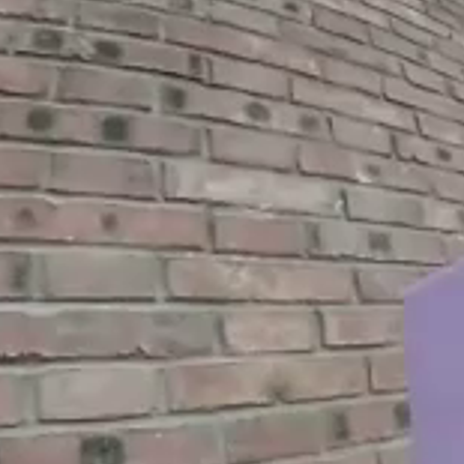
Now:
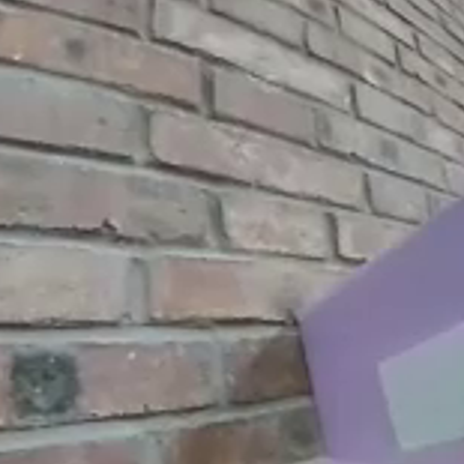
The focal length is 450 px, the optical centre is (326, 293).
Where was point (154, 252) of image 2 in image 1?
[172, 364]
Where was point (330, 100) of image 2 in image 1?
[321, 210]
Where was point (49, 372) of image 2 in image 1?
[105, 448]
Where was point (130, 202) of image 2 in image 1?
[154, 330]
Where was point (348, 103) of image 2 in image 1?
[339, 208]
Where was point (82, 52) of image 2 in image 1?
[114, 224]
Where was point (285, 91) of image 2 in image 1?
[278, 214]
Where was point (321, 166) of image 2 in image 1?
[310, 272]
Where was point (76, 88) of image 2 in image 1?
[112, 253]
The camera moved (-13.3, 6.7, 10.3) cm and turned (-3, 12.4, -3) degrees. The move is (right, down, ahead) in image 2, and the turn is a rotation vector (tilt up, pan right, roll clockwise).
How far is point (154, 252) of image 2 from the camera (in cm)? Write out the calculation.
In image 1: (172, 364)
Lens distortion: too large to triangulate
Depth by eye ≈ 30.0 cm
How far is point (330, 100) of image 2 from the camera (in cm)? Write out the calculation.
In image 1: (321, 210)
Lens distortion: too large to triangulate
Depth by eye ≈ 47.3 cm
